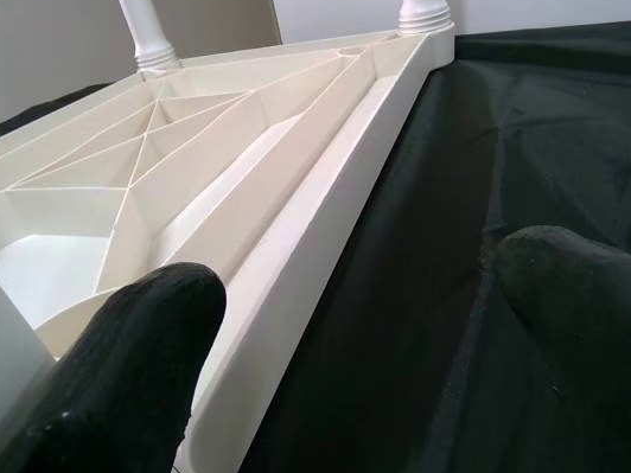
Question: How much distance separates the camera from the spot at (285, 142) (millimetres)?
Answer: 252 mm.

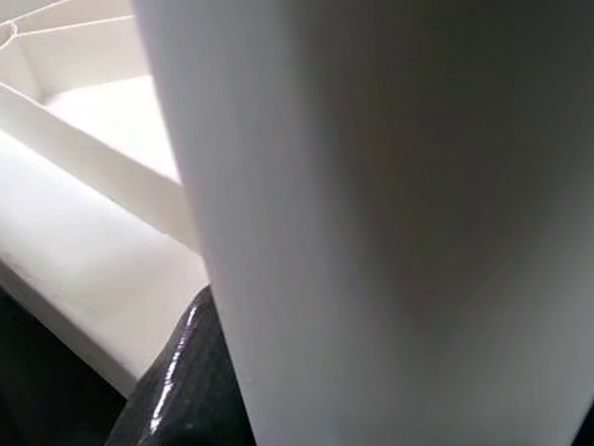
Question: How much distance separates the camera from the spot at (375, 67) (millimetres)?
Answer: 45 mm.

